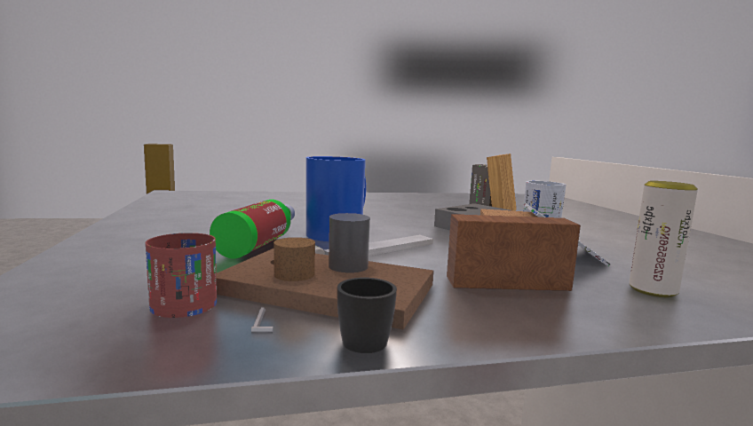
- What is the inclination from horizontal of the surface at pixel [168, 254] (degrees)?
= 90
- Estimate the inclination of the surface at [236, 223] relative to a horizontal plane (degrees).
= 90
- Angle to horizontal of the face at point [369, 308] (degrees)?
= 88
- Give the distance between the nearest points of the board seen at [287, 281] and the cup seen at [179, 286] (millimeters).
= 5
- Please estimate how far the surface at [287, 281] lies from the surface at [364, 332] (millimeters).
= 143
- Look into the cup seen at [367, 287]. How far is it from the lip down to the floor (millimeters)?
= 43
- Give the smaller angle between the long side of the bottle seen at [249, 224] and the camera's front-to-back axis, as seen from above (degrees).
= 12
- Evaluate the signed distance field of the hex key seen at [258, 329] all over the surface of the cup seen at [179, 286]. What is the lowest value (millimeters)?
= 49
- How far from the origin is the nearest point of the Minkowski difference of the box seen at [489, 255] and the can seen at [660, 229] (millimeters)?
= 80
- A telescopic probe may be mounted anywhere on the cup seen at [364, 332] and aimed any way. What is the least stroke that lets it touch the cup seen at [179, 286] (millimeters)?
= 138
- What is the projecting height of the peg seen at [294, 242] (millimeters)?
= 37
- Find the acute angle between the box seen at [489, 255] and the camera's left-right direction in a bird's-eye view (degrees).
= 2
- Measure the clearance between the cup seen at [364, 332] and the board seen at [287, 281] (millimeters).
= 14
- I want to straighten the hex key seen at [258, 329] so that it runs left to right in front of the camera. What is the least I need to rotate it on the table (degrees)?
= 85
